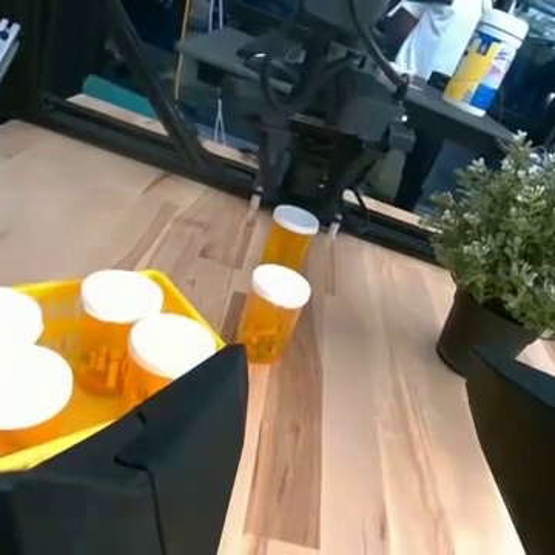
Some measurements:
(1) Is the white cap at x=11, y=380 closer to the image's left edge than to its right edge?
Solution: yes
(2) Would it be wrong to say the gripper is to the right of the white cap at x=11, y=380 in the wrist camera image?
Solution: no
